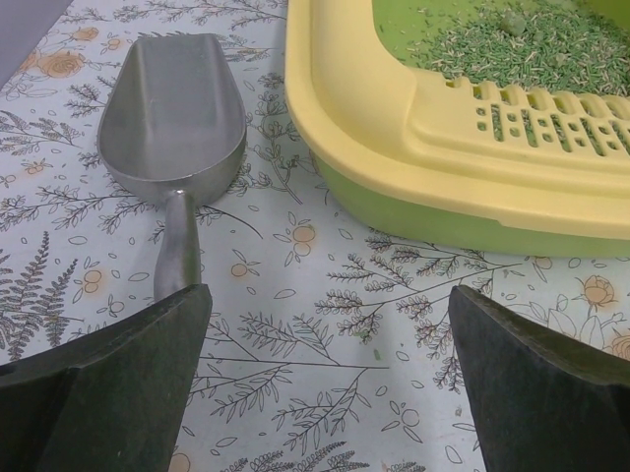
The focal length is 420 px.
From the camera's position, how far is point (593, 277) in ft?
0.775

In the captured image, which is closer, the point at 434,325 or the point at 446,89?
the point at 446,89

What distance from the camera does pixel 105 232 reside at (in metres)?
0.248

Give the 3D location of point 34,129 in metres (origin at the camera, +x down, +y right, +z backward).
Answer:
(-0.070, -0.184, -0.287)

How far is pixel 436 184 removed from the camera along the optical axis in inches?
6.35

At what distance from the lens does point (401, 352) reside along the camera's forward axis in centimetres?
21.2

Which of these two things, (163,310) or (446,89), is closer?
(163,310)

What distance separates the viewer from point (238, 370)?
207mm

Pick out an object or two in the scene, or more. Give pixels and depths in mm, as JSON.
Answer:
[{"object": "litter box", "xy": [547, 188], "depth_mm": 159}, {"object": "floral table cover", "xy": [331, 266], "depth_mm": 238}, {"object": "clean litter", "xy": [538, 44], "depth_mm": 313}, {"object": "metal scoop", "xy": [172, 118], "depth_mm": 269}]

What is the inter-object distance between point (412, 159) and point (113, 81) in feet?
0.818

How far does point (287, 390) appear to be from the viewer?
0.662 ft

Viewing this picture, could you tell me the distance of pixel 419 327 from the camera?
21.9 centimetres

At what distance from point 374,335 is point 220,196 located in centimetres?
12.5

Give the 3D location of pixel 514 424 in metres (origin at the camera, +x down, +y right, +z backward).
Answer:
(0.044, 0.047, -0.096)

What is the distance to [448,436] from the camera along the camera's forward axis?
0.626ft

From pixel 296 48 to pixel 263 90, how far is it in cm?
11.7

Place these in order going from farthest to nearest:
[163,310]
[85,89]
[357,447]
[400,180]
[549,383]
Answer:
[85,89] > [357,447] > [400,180] > [163,310] > [549,383]

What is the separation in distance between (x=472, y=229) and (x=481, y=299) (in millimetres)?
83
